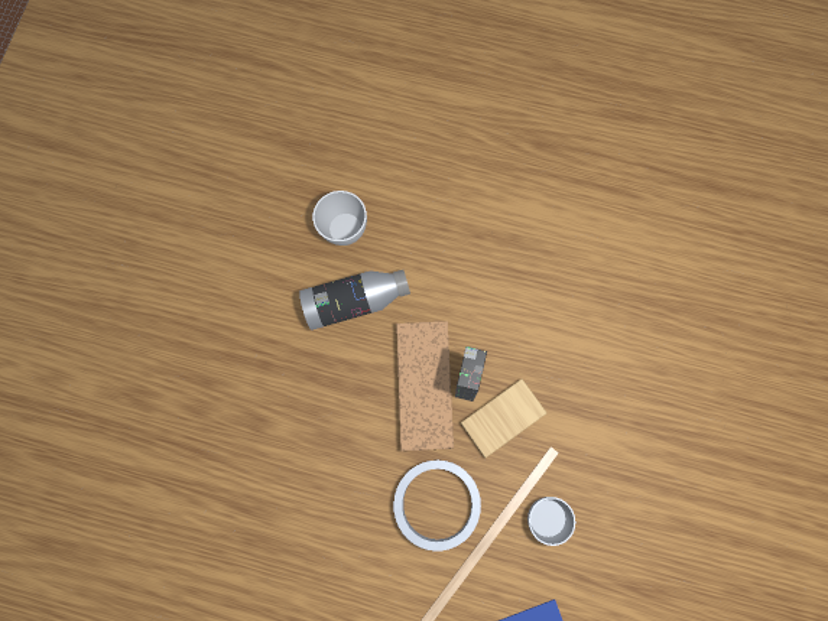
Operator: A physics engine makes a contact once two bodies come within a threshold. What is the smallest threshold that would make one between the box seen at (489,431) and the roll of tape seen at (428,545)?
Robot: Approximately 2.6 cm
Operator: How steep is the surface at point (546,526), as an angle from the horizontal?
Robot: Approximately 1 degree
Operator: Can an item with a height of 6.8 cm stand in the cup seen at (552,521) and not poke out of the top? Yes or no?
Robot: No
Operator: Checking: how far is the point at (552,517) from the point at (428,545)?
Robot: Approximately 14.0 cm
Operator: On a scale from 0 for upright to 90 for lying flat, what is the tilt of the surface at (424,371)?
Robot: Approximately 90 degrees
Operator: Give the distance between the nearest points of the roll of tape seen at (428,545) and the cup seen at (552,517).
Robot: Approximately 5.1 cm
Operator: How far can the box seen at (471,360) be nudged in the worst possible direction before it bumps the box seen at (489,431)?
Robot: Approximately 1.1 cm
